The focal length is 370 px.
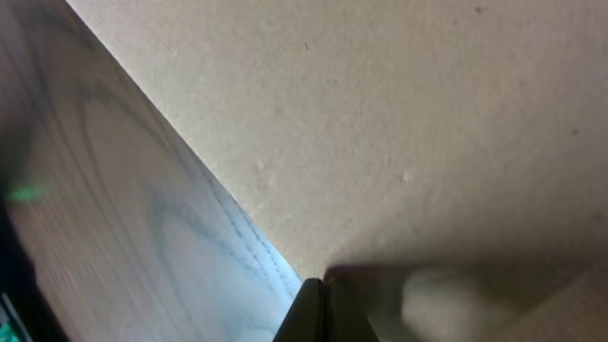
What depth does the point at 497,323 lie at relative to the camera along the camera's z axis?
0.083 metres

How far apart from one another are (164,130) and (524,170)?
233 millimetres

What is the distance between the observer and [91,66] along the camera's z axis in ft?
0.930

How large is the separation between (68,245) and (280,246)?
0.940ft

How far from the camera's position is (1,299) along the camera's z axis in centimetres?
32.2

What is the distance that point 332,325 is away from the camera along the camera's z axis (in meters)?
0.070

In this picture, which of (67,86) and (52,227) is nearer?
(67,86)

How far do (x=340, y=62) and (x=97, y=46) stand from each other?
257mm

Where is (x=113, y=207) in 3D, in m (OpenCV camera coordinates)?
(-0.144, 0.028, 0.285)

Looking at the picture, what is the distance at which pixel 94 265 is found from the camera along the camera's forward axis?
300 millimetres

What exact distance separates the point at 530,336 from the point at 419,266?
132 millimetres

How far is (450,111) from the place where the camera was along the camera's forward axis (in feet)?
0.268

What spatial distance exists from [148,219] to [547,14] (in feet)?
0.868

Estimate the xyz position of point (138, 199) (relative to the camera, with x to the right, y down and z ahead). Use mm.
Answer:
(-120, 21, 274)

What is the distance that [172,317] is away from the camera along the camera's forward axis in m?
0.269

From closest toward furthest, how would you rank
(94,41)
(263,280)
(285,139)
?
(285,139), (263,280), (94,41)

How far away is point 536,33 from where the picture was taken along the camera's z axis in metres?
0.074

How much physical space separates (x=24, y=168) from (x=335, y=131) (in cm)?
34.5

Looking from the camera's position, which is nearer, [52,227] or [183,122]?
[183,122]

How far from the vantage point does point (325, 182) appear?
9.4 centimetres

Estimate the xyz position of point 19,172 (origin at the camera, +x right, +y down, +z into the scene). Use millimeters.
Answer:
(-249, 2, 332)

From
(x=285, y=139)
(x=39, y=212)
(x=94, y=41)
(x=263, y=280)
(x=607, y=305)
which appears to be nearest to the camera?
(x=285, y=139)
